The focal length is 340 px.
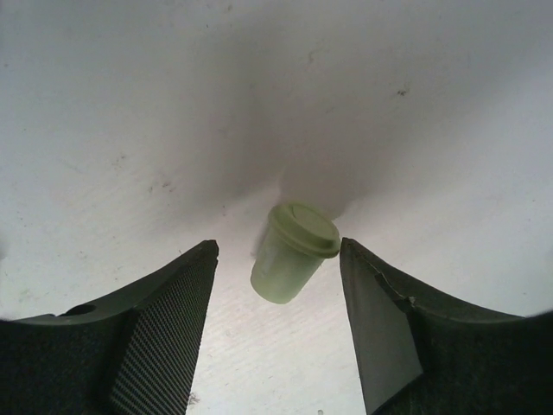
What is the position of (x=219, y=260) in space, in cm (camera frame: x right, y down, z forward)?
(-3.1, 2.7, 17.8)

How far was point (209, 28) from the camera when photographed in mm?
153

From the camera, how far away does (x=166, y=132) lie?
0.16 metres

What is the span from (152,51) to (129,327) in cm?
13.4

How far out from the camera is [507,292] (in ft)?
0.59

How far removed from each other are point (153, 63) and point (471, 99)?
5.89 inches

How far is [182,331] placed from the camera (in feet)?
0.33

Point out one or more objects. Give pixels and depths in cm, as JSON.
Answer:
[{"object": "lone green capsule", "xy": [292, 251], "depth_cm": 14.9}]

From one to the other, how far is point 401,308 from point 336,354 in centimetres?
12.8

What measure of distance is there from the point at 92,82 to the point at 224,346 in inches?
5.99

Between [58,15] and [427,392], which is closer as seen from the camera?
[427,392]

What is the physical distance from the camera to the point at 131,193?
6.74 inches

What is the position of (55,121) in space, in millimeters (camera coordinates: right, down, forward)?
(-109, -43, 164)

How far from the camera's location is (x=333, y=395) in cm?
19.7

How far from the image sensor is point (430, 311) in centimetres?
7.2

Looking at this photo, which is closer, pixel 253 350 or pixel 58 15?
pixel 58 15

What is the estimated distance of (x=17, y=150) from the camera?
0.549 ft

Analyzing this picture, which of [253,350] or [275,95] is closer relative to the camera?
[275,95]
